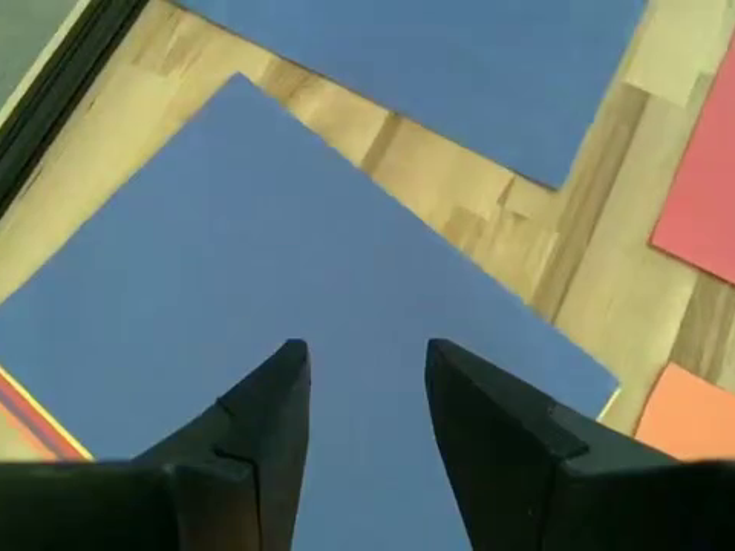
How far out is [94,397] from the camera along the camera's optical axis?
0.28 metres

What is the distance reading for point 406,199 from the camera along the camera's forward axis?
1.061 ft

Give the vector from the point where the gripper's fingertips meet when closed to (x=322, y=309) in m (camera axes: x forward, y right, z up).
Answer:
(0.193, -0.029, -0.001)

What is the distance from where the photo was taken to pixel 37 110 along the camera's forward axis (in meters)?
0.31

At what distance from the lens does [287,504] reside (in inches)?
2.97

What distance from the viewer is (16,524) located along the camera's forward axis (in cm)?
3.3

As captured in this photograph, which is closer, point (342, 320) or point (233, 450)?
point (233, 450)

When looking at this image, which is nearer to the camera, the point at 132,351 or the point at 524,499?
the point at 524,499

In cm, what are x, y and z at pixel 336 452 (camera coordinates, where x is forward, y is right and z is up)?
(28.5, -1.9, -10.2)

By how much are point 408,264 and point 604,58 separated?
0.671 feet

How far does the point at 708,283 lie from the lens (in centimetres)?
32.6

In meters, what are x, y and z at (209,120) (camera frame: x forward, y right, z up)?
(0.325, -0.106, 0.104)

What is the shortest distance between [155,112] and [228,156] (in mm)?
61

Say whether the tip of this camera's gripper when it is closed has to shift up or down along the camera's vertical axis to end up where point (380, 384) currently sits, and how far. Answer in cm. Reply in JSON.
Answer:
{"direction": "down", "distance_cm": 4.5}

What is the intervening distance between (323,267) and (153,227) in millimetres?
111

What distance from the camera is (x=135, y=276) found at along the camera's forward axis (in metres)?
0.30

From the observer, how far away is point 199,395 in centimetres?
28.5

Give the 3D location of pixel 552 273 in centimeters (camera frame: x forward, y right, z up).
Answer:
(32.0, 11.5, 0.1)

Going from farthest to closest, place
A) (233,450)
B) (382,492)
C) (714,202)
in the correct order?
(714,202)
(382,492)
(233,450)

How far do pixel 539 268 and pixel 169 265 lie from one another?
0.762 ft

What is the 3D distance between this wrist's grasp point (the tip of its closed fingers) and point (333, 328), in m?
0.19

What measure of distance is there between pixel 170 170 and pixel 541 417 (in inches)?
11.85

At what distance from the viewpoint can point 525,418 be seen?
71 mm

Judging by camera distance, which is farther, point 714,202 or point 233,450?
point 714,202

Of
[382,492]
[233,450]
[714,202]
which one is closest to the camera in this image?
[233,450]

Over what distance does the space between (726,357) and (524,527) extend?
0.32 m

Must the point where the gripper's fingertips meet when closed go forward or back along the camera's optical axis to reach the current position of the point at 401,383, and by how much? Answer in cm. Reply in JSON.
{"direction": "forward", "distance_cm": 18.7}
